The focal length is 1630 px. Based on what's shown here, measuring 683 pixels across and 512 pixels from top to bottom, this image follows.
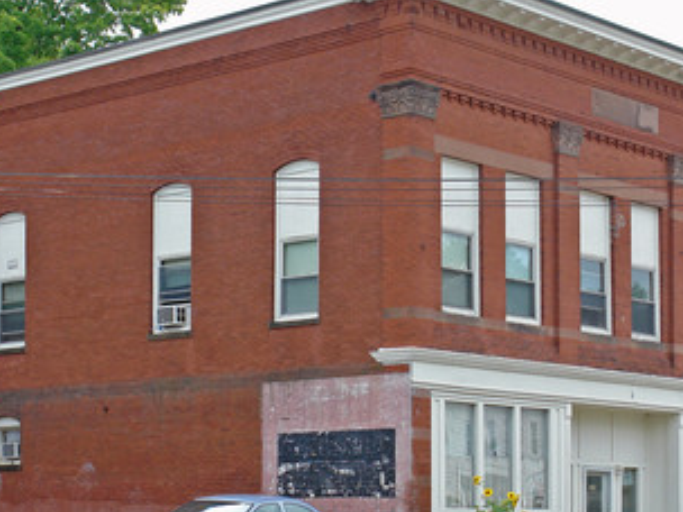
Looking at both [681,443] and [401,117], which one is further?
[681,443]

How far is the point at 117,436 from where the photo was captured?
31.3 metres

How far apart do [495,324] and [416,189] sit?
122 inches

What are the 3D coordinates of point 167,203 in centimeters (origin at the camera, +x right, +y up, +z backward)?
(-333, 101, -3115)

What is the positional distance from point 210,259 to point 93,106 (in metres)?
4.50

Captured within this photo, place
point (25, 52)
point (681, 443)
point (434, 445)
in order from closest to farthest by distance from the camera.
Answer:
point (434, 445), point (681, 443), point (25, 52)

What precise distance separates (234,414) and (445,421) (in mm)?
4051

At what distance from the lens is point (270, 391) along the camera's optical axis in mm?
28864

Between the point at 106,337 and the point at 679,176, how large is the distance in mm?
12290

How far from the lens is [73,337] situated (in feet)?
106

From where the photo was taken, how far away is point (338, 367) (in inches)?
1102

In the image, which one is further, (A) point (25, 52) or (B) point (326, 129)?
(A) point (25, 52)

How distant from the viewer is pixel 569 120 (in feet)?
103

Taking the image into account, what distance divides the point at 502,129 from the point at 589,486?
758 centimetres

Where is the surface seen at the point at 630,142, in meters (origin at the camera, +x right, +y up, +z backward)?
(5.75, 2.26, -32.76)

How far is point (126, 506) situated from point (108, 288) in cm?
426

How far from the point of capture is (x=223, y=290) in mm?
29925

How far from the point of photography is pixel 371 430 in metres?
27.4

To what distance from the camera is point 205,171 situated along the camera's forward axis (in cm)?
3038

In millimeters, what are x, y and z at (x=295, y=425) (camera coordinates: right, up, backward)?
(-804, -2957, -28427)

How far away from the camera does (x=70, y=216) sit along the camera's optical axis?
3270 cm

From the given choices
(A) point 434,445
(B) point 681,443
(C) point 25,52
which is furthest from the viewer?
(C) point 25,52

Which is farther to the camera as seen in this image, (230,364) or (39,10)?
(39,10)
